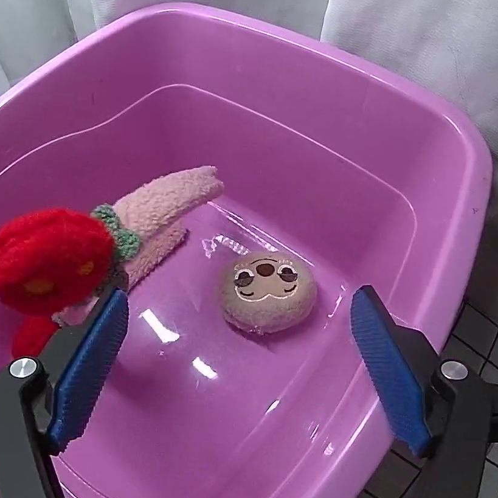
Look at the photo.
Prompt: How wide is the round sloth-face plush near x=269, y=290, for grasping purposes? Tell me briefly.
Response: Approximately 7.6 centimetres.

